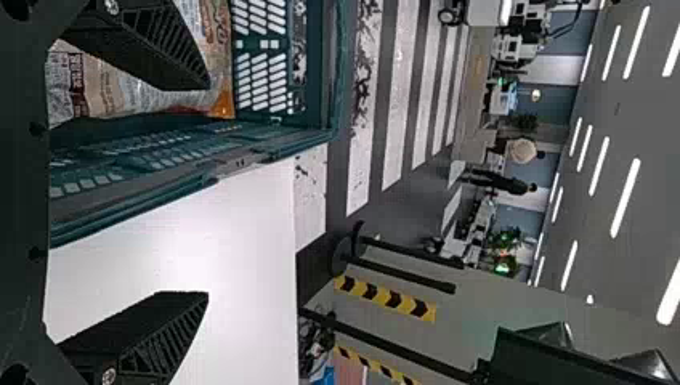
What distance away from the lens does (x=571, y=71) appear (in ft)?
40.441

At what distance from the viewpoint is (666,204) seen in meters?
3.869

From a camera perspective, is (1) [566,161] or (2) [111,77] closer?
(2) [111,77]

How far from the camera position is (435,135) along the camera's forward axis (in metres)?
4.873

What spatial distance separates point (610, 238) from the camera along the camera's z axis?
17.918 feet

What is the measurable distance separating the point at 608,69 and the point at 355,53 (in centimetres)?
886.5

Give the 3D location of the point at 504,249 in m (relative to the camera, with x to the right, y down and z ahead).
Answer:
(4.860, 1.737, 10.252)

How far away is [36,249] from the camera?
12.3 centimetres

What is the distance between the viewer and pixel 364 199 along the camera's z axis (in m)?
3.001

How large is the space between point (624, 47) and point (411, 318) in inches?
322.86

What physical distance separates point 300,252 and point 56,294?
1.907 metres

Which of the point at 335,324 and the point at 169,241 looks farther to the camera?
the point at 335,324

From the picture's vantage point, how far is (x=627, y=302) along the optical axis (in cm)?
428.6

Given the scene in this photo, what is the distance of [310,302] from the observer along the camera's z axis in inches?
96.80

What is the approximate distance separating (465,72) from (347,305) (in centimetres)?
479.0

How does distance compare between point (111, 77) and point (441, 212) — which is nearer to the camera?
point (111, 77)

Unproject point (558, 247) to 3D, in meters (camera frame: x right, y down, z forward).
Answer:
(5.827, 1.520, 9.195)

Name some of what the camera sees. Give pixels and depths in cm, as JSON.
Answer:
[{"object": "bag", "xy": [121, 89], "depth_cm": 27.7}]
